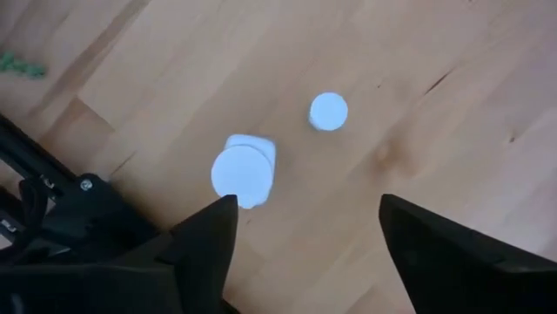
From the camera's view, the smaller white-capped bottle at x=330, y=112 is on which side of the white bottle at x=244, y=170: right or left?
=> right
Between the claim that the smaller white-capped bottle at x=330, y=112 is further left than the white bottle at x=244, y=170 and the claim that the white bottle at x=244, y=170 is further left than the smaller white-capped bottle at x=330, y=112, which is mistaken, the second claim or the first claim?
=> the first claim
